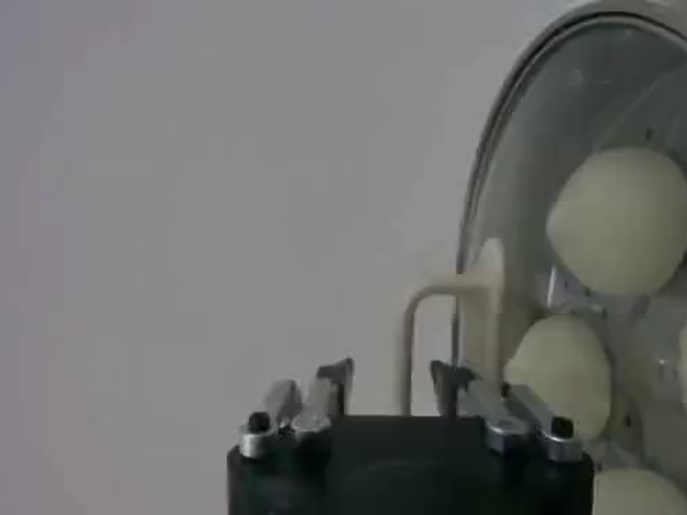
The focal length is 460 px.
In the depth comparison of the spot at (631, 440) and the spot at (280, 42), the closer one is the spot at (631, 440).
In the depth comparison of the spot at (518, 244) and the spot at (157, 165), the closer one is the spot at (518, 244).
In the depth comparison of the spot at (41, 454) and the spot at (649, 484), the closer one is the spot at (649, 484).
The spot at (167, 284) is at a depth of 55.0 cm.
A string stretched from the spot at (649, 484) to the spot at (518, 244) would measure 16.0 cm.
